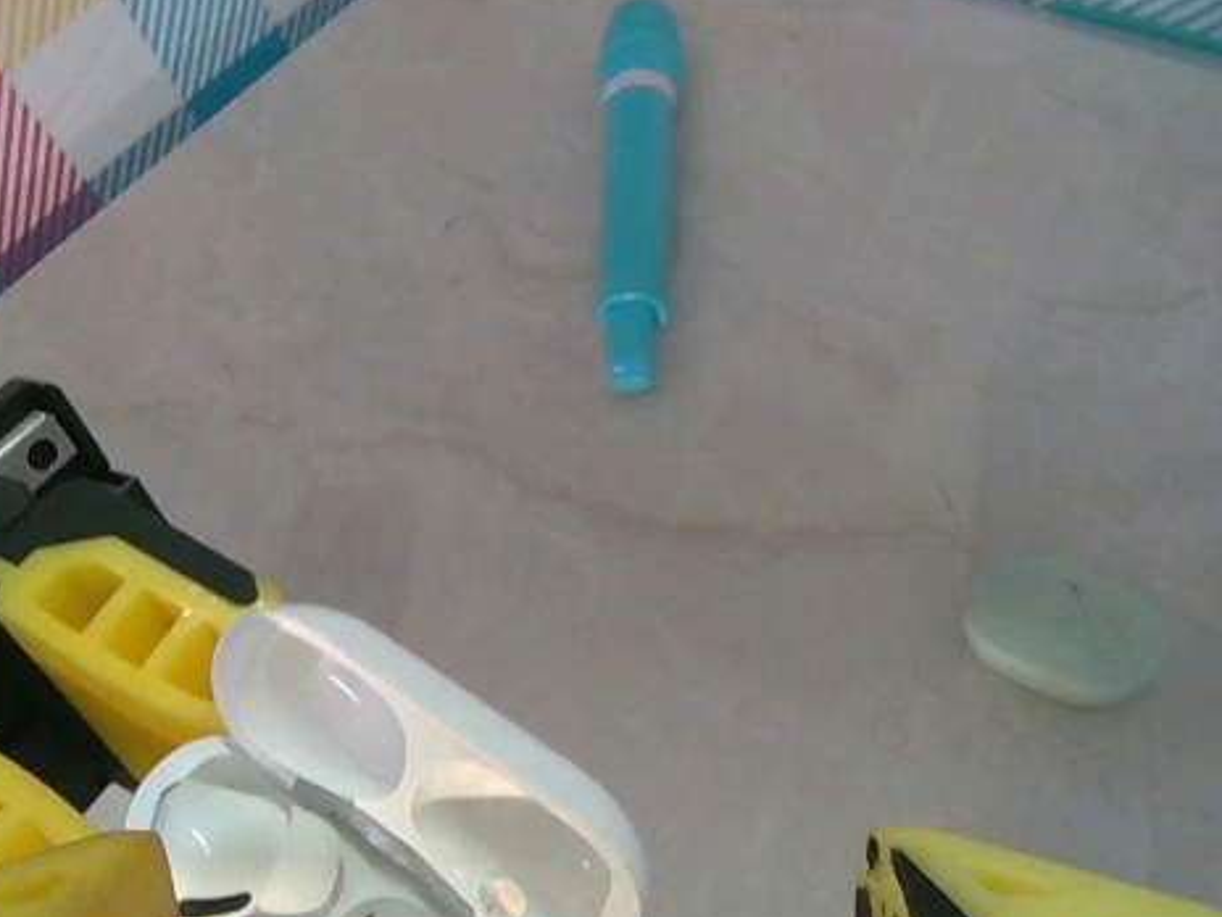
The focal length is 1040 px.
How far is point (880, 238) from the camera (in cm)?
46.8
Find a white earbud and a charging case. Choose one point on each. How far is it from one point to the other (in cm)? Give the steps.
White earbud: at (248, 857), depth ≈ 12.3 cm
Charging case: at (488, 884), depth ≈ 11.7 cm
Offset across the image ≈ 2.9 cm
Depth offset = 12.3 - 11.7 = 0.6 cm
Total distance = √(offset across the image² + depth offset²) = √(2.9² + 0.6²) = 3.0 cm
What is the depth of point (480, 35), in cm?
63.4
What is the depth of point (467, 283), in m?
0.526
